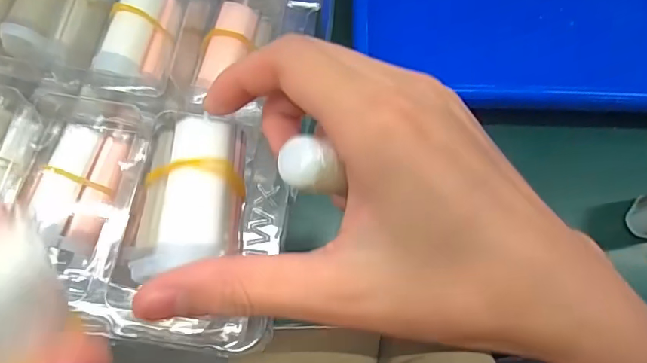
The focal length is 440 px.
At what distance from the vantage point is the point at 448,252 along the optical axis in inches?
5.02

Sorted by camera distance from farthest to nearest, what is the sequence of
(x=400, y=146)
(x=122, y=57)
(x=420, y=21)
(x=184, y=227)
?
(x=420, y=21)
(x=122, y=57)
(x=184, y=227)
(x=400, y=146)

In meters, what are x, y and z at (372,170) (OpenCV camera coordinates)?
(0.014, -0.003, 0.127)

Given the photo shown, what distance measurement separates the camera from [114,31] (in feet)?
0.78

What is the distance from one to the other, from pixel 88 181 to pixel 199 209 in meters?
0.09

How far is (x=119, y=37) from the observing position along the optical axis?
237 millimetres

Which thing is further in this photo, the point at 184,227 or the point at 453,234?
the point at 184,227

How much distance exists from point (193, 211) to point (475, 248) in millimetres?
96

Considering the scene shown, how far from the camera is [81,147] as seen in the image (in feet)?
0.71

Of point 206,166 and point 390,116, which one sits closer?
point 390,116

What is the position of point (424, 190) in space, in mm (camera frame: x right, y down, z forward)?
(29, 3, 127)

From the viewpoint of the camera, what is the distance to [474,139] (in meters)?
0.14

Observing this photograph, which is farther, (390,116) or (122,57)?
(122,57)

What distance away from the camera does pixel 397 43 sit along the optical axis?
2.114ft

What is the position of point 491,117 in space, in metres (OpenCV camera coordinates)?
(0.236, -0.091, 0.614)

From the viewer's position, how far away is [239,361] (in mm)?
461

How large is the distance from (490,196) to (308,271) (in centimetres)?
6.0

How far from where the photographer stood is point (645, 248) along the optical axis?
366 mm

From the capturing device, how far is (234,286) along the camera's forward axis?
0.13m

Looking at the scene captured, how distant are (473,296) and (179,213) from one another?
103 mm

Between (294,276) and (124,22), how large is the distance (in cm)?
18.5

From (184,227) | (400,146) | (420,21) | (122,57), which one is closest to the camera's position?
(400,146)
